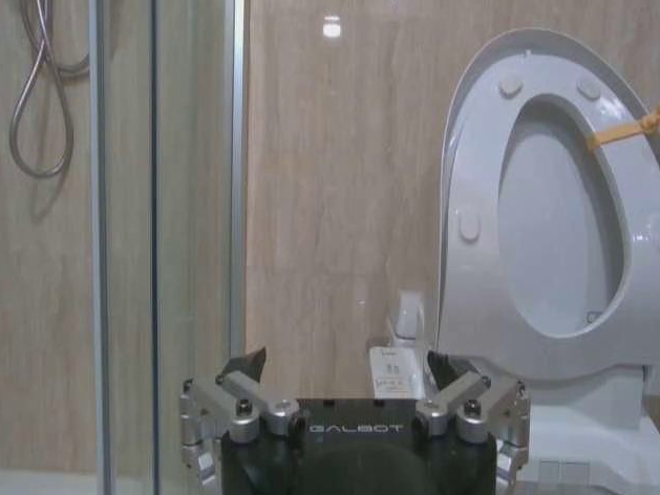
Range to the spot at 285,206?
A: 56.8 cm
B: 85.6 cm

B

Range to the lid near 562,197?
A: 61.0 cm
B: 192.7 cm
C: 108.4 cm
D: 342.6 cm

A

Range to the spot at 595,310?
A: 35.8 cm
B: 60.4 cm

B

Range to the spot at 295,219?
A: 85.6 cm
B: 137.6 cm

A

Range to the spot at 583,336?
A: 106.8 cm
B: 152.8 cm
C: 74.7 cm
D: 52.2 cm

D

